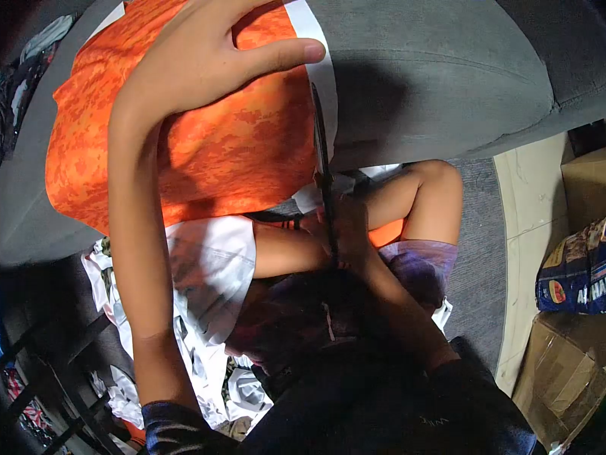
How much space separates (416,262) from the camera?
0.395m

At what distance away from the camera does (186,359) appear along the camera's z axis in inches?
17.64

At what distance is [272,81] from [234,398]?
613 millimetres

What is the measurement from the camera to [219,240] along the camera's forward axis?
380 millimetres

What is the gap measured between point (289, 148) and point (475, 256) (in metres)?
0.590

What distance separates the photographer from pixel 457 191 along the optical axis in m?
0.389

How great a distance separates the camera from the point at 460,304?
516mm

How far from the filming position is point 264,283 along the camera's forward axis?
1.390ft

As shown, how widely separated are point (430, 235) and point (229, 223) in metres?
0.367

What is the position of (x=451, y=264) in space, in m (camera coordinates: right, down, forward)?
(0.294, 0.073, 0.393)

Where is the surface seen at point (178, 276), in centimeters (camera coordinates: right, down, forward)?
(-21.3, 8.1, 35.0)

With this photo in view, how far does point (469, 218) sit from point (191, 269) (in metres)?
0.661

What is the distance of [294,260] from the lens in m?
0.423

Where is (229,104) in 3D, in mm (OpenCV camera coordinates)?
(-50, -82, 134)

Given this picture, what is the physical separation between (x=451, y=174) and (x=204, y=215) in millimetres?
474

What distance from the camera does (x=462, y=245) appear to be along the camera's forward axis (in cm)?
51.0

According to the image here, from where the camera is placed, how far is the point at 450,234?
38.8cm
